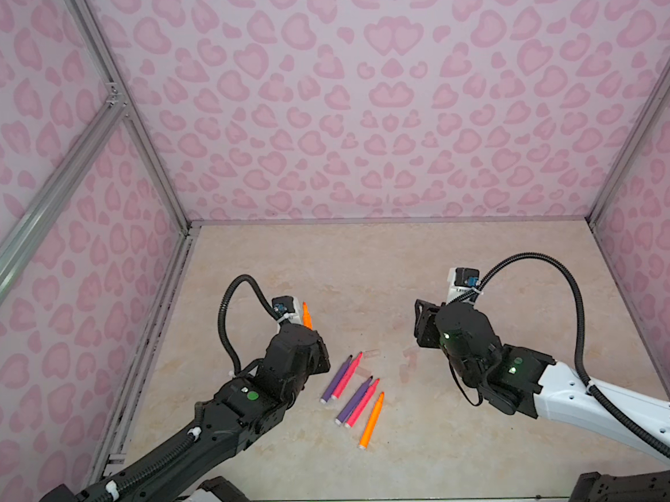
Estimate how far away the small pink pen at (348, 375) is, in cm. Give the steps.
Endpoints: (333, 397), (363, 353)
True span ≈ 11.6 cm
Apparent span = sqrt((363 - 333)^2 + (397 - 353)^2) = 53 px
Focal length ≈ 430 px
Distance from the camera = focal length * true span / apparent span = 430 * 11.6 / 53 = 94.1 cm
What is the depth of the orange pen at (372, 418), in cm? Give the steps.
Endpoints: (362, 447), (383, 390)
True span ≈ 11.8 cm
Apparent span = sqrt((383 - 362)^2 + (447 - 390)^2) = 61 px
Distance from the camera = focal length * true span / apparent span = 430 * 11.8 / 61 = 83.2 cm
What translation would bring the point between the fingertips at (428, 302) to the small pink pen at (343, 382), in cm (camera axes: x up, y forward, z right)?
-18.3, 11.6, -16.5
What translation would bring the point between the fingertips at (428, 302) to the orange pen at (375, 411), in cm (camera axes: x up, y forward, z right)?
-23.0, 7.7, -9.8
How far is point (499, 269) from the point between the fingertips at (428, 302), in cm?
17.7
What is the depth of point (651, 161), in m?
1.028
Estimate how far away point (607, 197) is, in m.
1.197
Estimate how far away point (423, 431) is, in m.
0.862
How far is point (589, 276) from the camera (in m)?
1.115
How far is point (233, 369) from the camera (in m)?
0.640
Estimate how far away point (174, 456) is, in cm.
48.8
